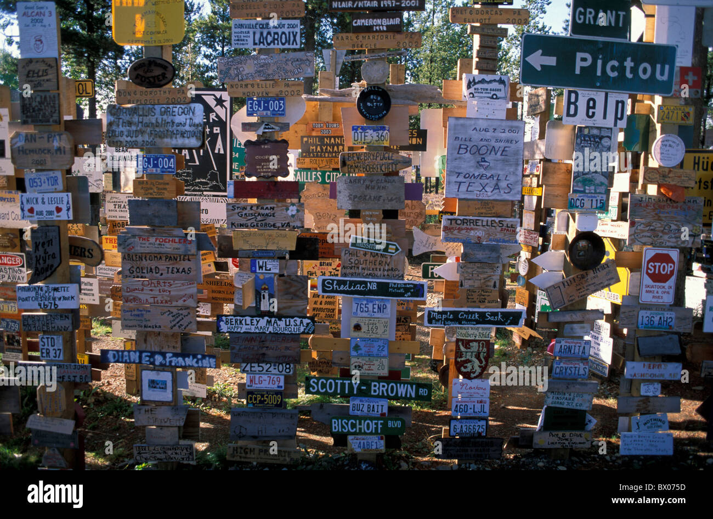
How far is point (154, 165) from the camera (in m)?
4.402
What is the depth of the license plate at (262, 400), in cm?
469.9
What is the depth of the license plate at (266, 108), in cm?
444.5
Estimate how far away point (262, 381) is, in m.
4.672
